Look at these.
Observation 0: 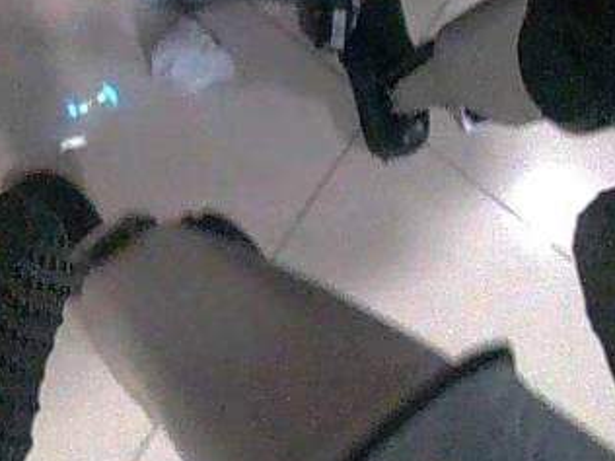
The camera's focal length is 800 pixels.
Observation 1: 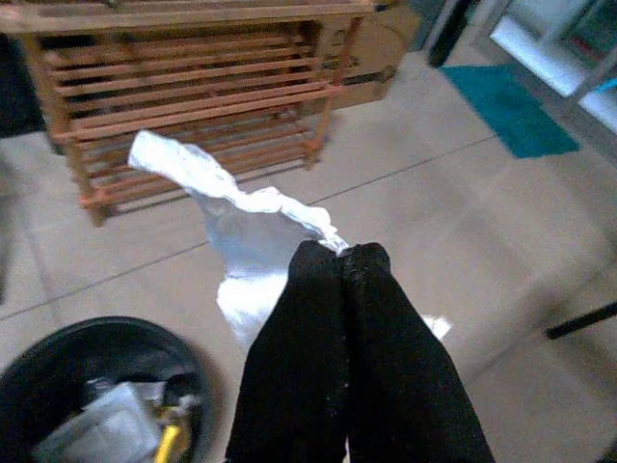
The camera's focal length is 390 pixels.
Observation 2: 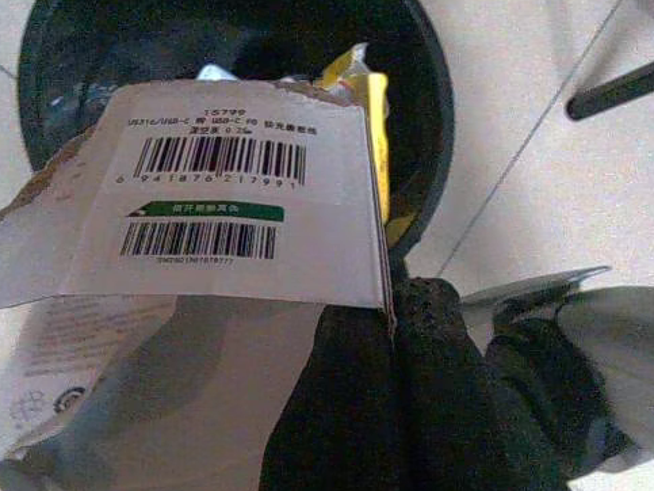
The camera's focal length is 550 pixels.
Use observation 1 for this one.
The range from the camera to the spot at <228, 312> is 11.7 cm.
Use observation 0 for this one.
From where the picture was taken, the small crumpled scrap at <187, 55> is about 63.3 cm away.
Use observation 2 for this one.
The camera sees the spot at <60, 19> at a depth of 31.1 cm.
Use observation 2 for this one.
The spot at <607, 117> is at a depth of 67.8 cm.
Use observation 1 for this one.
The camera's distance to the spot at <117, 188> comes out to 79.0 cm.
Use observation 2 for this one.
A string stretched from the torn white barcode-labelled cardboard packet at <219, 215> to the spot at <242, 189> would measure 0.8 cm.
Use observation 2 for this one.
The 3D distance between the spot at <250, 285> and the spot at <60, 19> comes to 29.4 cm.
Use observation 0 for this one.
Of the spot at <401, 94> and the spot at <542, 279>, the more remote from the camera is the spot at <542, 279>.
